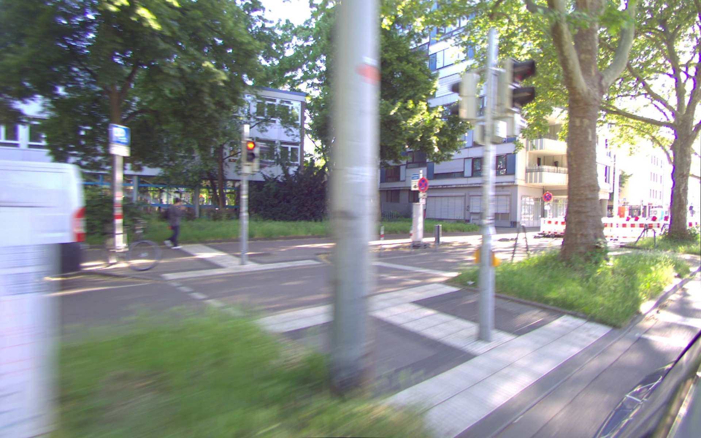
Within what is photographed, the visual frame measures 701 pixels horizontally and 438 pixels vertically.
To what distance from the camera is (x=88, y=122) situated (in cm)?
1567

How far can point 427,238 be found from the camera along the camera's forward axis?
695 inches

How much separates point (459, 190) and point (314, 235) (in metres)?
23.0

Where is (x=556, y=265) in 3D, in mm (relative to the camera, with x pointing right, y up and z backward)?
(4479, -1040, -7702)

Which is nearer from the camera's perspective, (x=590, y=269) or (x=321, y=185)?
(x=590, y=269)

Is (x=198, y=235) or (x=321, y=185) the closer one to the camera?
(x=198, y=235)

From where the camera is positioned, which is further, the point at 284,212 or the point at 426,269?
the point at 284,212

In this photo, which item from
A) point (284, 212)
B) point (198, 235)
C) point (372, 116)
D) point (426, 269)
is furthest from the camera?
point (284, 212)

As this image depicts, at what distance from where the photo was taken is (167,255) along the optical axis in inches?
406

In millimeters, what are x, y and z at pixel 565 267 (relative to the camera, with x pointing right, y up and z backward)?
(4375, -1008, -7210)

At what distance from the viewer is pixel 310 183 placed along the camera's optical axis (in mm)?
27564

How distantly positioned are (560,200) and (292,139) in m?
27.5

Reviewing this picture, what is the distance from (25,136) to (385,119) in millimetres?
33232

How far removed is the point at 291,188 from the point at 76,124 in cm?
1400

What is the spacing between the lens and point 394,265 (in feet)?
31.4

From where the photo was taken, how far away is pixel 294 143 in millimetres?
35939

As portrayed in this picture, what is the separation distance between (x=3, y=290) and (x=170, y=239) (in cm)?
629

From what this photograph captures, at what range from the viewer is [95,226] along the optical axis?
12060 mm

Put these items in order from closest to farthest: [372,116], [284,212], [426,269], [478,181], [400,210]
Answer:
[372,116], [426,269], [284,212], [478,181], [400,210]

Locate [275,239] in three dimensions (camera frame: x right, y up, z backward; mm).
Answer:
(-2885, -977, -14825)

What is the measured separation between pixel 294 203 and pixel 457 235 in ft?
43.6

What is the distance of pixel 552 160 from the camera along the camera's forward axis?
112ft

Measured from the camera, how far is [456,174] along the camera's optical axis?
36.0m
